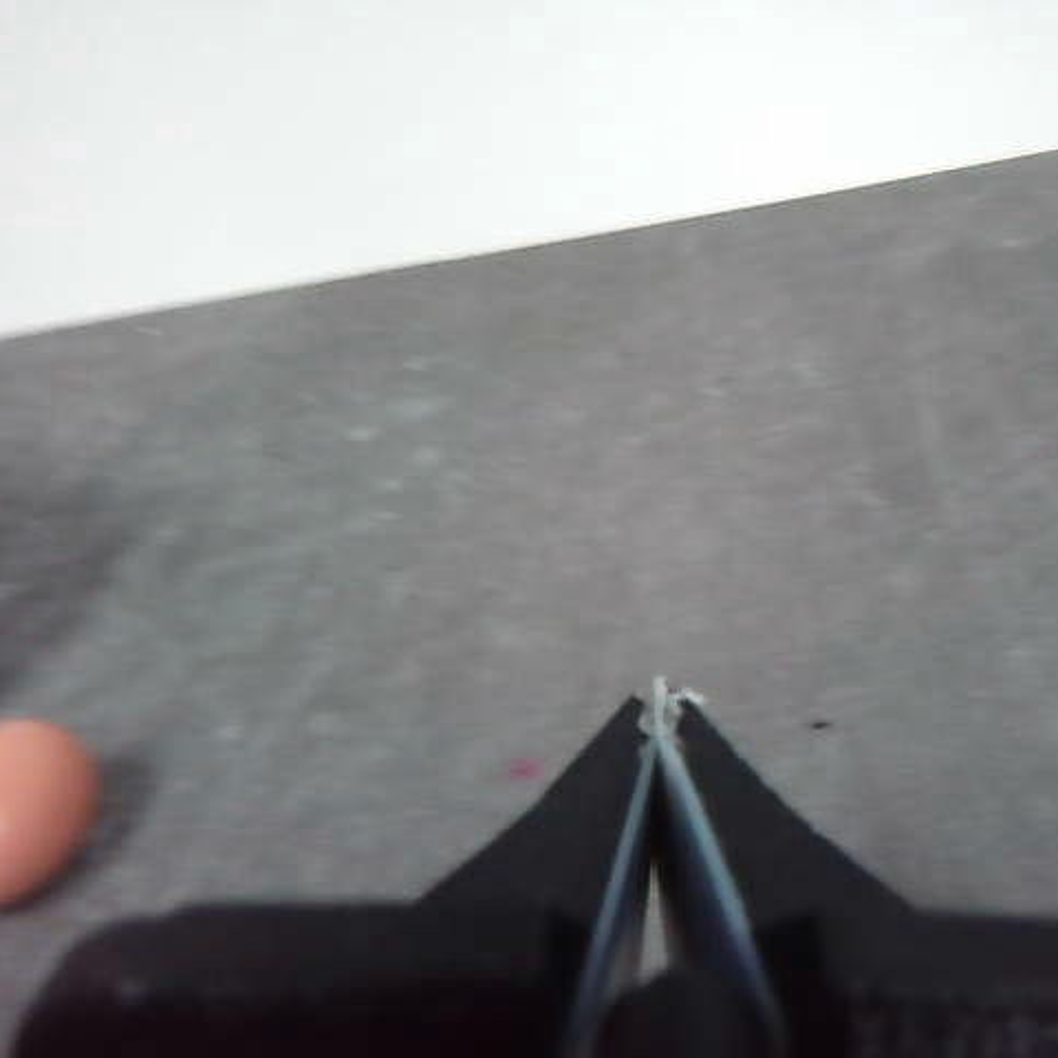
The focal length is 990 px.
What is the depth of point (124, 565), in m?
0.427
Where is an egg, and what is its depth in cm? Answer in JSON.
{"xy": [12, 814], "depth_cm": 27.0}
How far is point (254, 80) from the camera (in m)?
0.652
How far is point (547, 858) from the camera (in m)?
0.086
